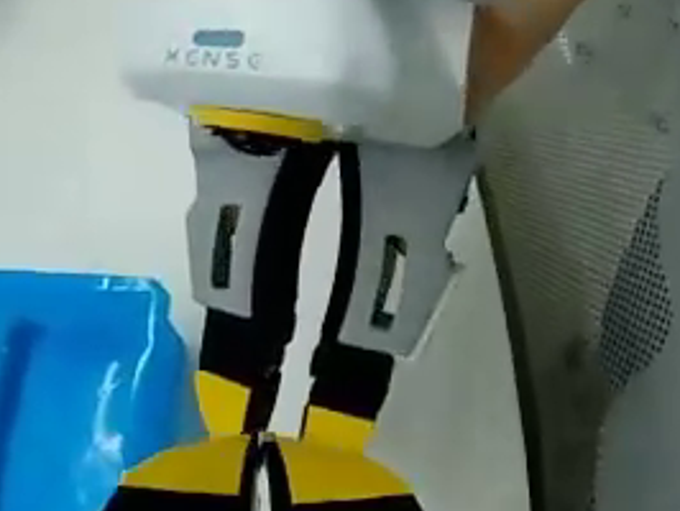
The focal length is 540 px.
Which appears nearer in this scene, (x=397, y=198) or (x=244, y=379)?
(x=397, y=198)

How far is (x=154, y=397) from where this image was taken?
213mm

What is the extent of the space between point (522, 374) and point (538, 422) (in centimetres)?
3.0

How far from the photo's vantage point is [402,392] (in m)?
0.247

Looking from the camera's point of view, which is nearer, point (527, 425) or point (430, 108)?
point (430, 108)

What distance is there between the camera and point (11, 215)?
0.305 m

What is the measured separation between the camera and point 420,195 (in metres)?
0.141

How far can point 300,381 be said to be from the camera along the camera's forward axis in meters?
0.251

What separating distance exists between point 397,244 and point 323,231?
14.8cm

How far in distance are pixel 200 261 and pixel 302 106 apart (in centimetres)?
9.1

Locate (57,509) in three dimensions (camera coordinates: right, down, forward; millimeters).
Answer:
(-128, 128, 212)

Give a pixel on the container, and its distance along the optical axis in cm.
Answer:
[21,435], 23.0 cm

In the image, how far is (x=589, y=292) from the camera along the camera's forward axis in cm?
25.9

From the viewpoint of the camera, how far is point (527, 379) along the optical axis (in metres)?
0.270

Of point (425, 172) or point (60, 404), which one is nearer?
point (425, 172)

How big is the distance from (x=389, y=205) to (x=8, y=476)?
23.1 cm

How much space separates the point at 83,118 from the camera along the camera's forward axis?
0.347 m

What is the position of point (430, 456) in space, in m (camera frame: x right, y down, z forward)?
(0.043, 0.092, 0.231)
